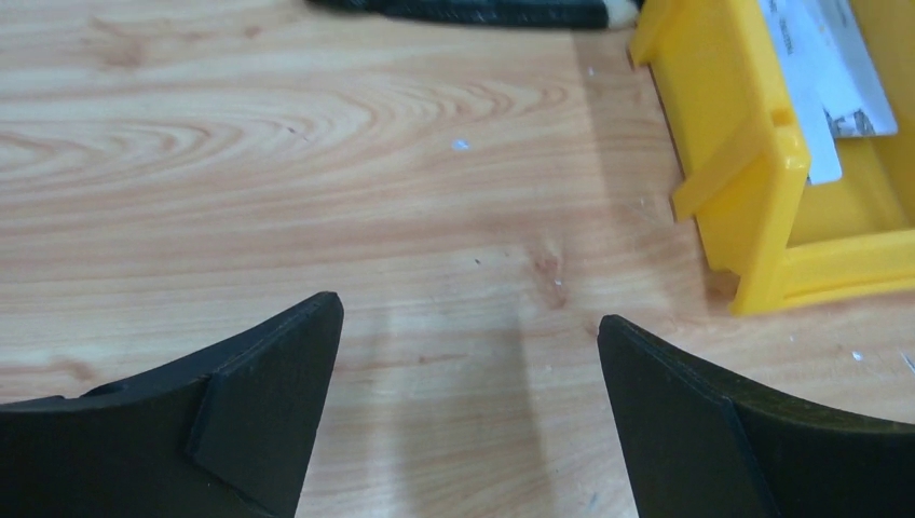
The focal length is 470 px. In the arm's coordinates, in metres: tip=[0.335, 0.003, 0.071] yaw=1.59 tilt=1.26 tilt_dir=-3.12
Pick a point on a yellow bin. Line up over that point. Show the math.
Yellow bin: at (764, 223)
Going straight down, the gripper lands at: (467, 355)
Gap right in the picture ≈ 0.102 m
Gap up in the picture ≈ 0.034 m
Picture right, in the arm's axes = (cos(yaw), sin(yaw)) = (cos(1.59), sin(1.59)) = (-0.019, 1.000)
Picture up, in the arm's axes = (-sin(yaw), cos(yaw)) = (-1.000, -0.019)
Move = gap right × picture right + gap up × picture up = 0.102 × (-0.019, 1.000) + 0.034 × (-1.000, -0.019) = (-0.036, 0.101) m
New position = tip + move = (0.335, 0.003) + (-0.036, 0.101) = (0.299, 0.104) m
Distance to move = √((-0.036)² + 0.101²) = 0.107 m
Lined up already (within 0.02 m)? 0.107 ≥ 0.02, so no
